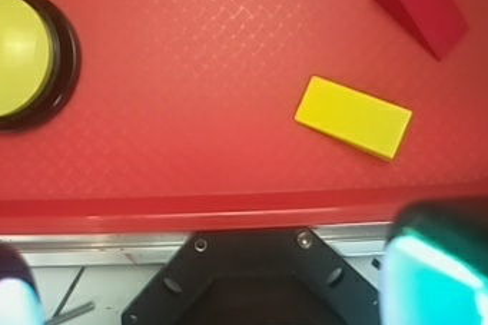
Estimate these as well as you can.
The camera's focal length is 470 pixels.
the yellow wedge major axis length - 6 cm.
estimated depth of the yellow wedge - 28 cm.
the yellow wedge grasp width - 3 cm.
